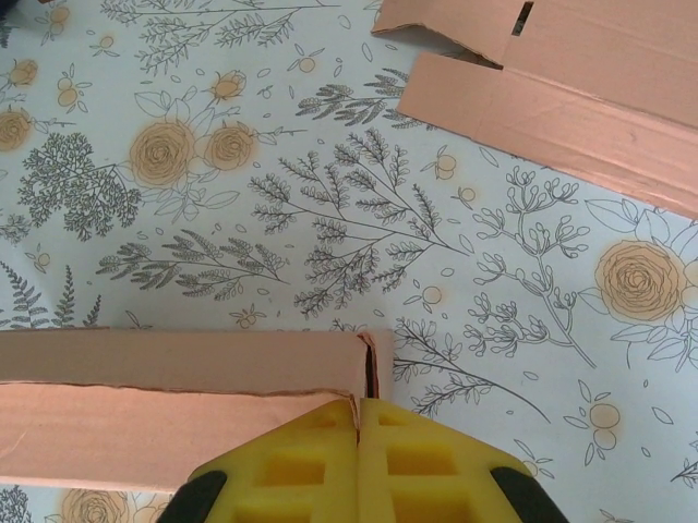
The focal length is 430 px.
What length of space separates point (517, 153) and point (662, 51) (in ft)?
0.267

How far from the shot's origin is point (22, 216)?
25.0 cm

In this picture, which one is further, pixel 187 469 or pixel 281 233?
pixel 281 233

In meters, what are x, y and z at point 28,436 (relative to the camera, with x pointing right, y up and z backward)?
(-0.086, -0.047, -0.112)

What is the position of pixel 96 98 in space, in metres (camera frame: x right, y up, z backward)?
(-0.157, 0.100, -0.259)

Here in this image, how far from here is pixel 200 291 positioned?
0.746ft

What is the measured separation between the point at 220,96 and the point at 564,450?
10.13 inches

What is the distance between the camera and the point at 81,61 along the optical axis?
0.869ft

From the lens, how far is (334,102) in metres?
0.237

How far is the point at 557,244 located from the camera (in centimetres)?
20.8

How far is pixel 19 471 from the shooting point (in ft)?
0.377

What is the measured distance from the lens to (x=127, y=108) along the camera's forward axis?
254mm

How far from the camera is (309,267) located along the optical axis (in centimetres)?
22.2

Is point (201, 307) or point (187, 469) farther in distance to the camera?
point (201, 307)

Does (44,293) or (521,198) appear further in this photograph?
(44,293)

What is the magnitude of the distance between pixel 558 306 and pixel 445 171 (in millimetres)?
87

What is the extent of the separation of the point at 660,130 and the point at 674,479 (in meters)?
0.159

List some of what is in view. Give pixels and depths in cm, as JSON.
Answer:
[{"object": "box", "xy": [165, 436], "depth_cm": 10.5}]
